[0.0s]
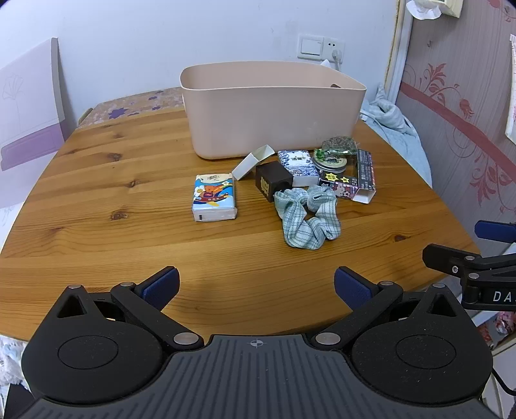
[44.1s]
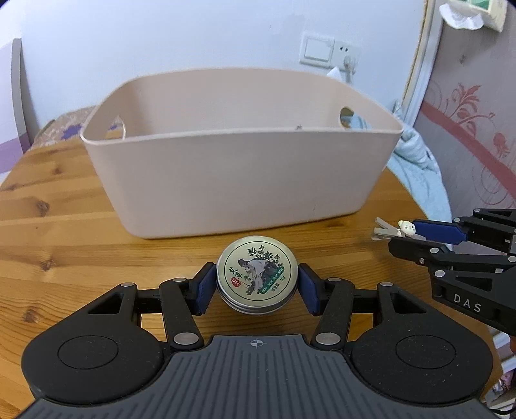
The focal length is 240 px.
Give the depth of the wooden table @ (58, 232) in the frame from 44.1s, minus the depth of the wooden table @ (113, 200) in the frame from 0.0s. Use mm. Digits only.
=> -80
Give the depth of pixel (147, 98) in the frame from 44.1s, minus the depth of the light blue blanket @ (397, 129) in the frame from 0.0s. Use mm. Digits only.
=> -359
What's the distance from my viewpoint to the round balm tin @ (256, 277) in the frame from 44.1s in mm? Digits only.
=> 134
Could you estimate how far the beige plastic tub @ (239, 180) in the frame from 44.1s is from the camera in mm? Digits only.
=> 175
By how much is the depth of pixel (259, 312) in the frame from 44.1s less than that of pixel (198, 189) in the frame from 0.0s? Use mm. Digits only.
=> 149
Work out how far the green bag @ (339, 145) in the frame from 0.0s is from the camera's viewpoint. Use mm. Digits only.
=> 339
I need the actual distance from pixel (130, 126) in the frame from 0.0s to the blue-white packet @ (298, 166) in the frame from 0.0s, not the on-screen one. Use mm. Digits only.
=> 389
